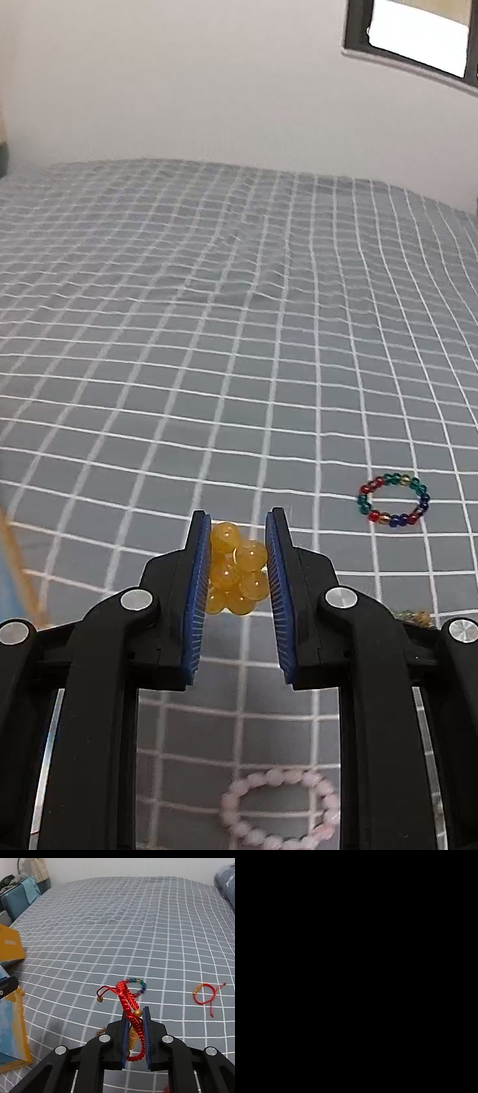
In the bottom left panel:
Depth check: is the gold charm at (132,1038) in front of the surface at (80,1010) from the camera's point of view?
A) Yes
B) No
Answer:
A
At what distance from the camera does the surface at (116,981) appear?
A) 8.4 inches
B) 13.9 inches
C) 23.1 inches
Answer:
B
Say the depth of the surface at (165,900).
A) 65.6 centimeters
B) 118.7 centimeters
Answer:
A
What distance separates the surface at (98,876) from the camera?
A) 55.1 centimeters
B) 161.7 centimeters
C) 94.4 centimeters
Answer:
C
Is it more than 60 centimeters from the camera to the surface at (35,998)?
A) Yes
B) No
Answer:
B
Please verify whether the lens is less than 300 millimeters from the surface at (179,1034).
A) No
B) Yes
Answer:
B
